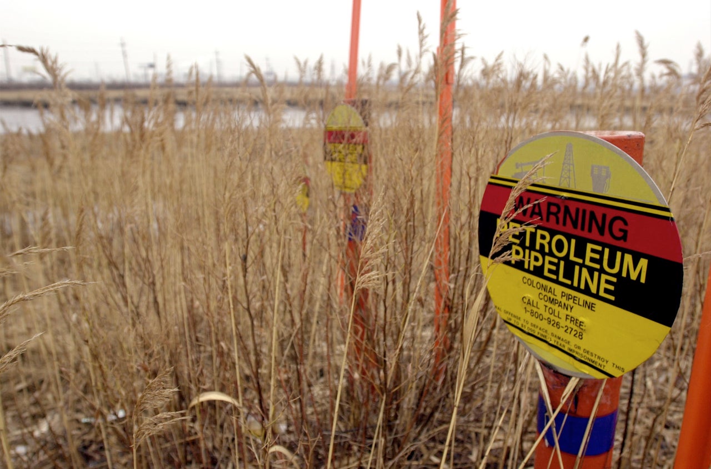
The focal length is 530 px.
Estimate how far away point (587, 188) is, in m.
0.64
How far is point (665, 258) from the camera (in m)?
0.57
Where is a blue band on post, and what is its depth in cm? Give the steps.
Position in the image: (578, 431)
Endpoints: (538, 423), (614, 439)
Size in the image = √((614 - 538)² + (439 - 423)²) = 78 px
Real size ≈ 11.1 cm
Depth = focal length · real size / size in the image = 530 · 11.1 / 78 = 75.4 cm
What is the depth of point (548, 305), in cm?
70.4
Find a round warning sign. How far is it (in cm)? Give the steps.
Position in the image: (581, 255)
Endpoints: (545, 134), (617, 375)
Size in the image = √((617 - 545)² + (375 - 134)²) = 252 px
Real size ≈ 30.8 cm
Depth = focal length · real size / size in the image = 530 · 30.8 / 252 = 64.8 cm
